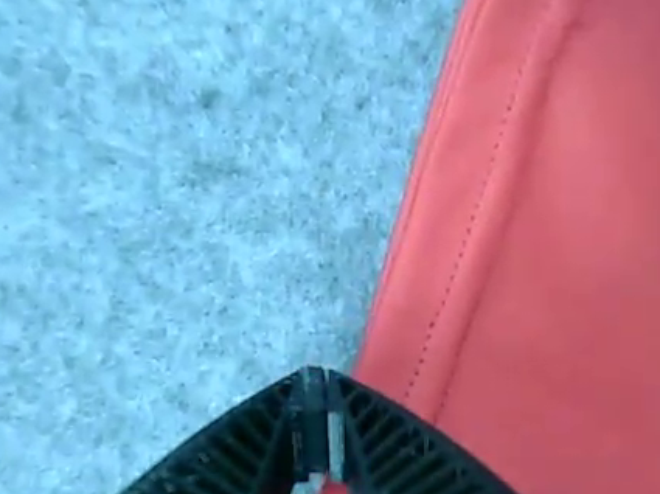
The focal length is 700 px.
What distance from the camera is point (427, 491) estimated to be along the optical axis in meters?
0.09

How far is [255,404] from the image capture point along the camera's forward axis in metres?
0.11

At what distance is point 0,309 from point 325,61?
77 mm

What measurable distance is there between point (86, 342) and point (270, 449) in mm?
51

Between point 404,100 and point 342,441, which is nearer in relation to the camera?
point 342,441

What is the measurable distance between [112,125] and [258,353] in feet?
0.17

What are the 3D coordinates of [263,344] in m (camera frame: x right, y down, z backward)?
(-0.013, 0.019, -0.137)

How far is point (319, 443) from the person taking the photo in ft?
0.38

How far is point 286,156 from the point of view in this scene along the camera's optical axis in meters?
0.14

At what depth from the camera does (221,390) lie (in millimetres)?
137

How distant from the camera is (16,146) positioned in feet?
0.44

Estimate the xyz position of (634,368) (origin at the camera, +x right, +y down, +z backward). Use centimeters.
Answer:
(5.7, 2.3, -13.1)

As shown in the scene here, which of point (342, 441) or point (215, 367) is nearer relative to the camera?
point (342, 441)

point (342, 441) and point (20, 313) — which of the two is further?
point (20, 313)

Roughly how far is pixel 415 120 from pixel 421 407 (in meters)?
0.06

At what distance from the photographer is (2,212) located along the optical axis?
13.5 centimetres

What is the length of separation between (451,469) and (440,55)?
0.262 ft

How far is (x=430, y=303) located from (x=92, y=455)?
7.1 cm

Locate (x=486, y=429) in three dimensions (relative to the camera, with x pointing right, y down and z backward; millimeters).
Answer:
(29, 34, -130)

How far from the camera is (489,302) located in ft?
0.43

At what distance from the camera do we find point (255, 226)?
0.14m
